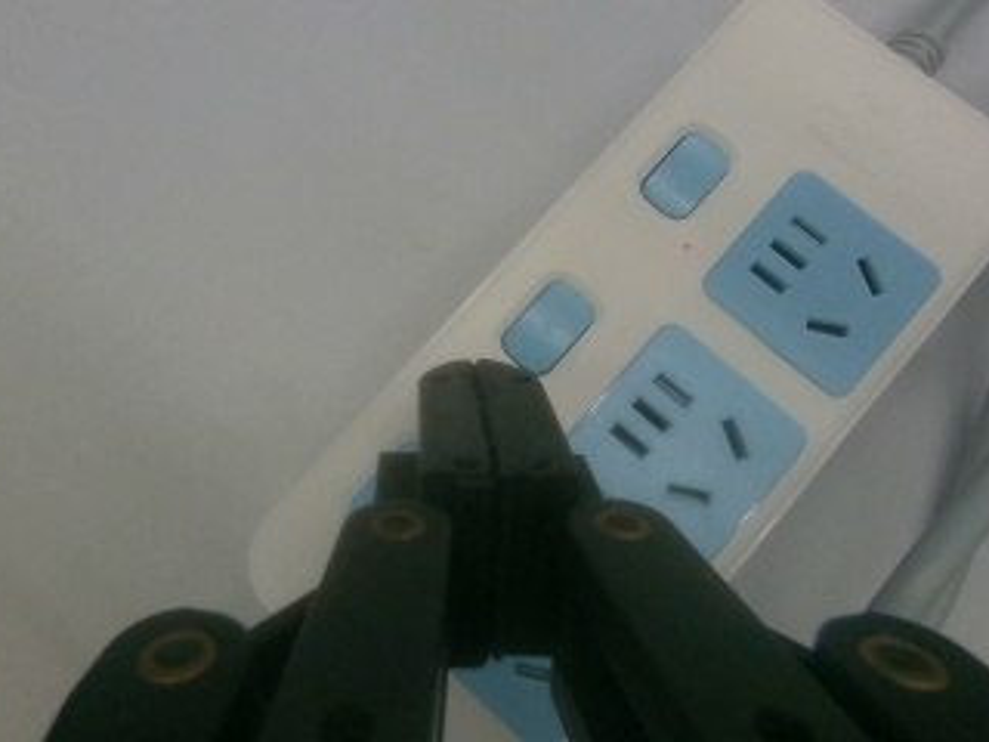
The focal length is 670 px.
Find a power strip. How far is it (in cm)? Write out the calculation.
Location: (721, 295)
Endpoints: (513, 254), (787, 509)
Size in the image = √((787 - 513)² + (509 - 254)²) = 374 px
Actual size ≈ 7.0 cm
Distance = focal length × actual size / size in the image = 670 × 7.0 / 374 = 12.5 cm
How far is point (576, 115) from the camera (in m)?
0.17
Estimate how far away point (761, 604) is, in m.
0.15
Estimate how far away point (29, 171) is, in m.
0.17
